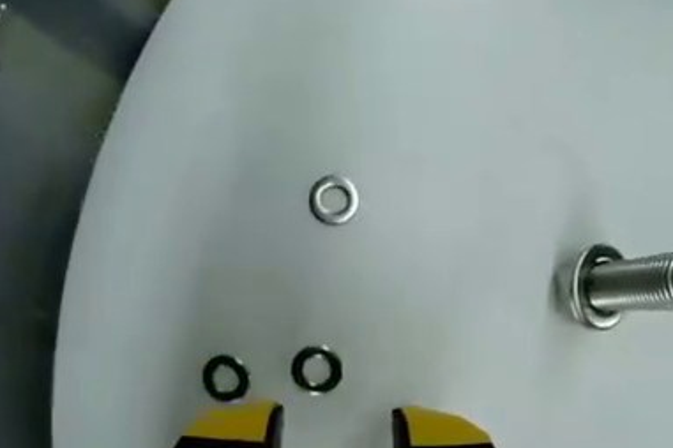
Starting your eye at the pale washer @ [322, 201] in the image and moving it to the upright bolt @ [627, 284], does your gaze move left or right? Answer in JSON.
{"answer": "right"}
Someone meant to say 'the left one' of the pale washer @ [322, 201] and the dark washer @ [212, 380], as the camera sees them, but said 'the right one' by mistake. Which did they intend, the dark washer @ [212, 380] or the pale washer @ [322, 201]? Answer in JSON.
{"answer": "the dark washer"}
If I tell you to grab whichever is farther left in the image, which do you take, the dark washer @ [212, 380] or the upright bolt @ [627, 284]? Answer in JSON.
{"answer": "the dark washer"}
